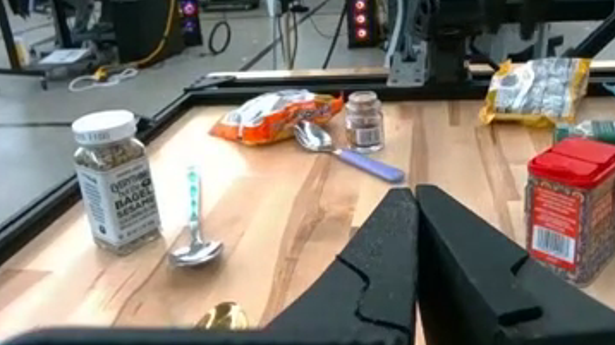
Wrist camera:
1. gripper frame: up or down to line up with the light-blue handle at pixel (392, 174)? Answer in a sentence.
It's down.
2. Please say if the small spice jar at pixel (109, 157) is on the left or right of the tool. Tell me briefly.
Left!
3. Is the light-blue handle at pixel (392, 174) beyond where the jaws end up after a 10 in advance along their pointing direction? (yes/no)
yes
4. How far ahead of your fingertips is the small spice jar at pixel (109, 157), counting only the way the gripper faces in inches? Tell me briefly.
11.4 in along the approach axis.
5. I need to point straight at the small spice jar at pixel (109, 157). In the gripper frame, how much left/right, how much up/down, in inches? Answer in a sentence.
The gripper should go 8.0 in left and 4.8 in down.
